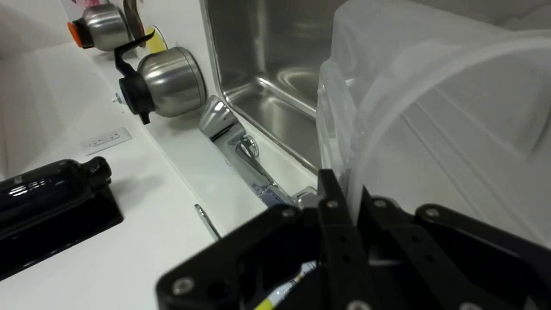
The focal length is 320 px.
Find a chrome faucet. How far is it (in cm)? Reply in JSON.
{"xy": [221, 126], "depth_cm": 34.7}
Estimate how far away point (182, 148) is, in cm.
77.9
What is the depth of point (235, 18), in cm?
69.6
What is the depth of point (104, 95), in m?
1.040
